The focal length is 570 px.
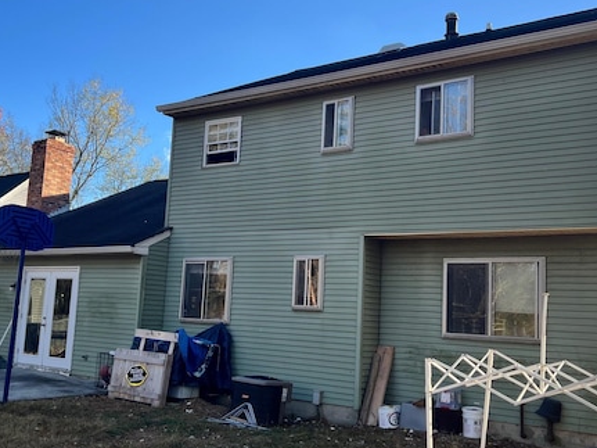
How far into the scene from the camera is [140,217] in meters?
13.6

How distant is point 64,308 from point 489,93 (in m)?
9.88

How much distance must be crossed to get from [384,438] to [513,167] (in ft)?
14.2

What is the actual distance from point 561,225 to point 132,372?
750cm

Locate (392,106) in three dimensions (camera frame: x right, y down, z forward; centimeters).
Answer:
(160, -200, 964)

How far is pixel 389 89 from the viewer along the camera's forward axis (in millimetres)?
9719

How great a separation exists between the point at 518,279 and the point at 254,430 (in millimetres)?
4582

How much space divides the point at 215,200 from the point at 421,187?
14.4 ft

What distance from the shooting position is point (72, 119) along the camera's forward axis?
30.0 metres

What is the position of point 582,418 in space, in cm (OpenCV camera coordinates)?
(389, 266, 779)

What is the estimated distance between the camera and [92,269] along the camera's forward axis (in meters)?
12.3

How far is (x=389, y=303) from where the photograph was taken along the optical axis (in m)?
9.73

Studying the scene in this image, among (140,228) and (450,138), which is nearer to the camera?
(450,138)

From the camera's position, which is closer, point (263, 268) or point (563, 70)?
point (563, 70)

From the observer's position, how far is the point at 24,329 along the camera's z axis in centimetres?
1326

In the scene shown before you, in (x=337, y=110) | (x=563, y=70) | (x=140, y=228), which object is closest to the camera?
(x=563, y=70)

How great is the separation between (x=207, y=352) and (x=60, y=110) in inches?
948

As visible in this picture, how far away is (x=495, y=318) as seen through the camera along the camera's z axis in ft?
28.5

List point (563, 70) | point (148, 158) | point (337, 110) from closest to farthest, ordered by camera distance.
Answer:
point (563, 70) < point (337, 110) < point (148, 158)

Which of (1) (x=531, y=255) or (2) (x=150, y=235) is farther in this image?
(2) (x=150, y=235)

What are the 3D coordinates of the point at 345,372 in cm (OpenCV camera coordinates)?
(78, 244, 936)

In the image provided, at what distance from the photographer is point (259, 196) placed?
10.9 meters

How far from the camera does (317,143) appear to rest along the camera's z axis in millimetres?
10339
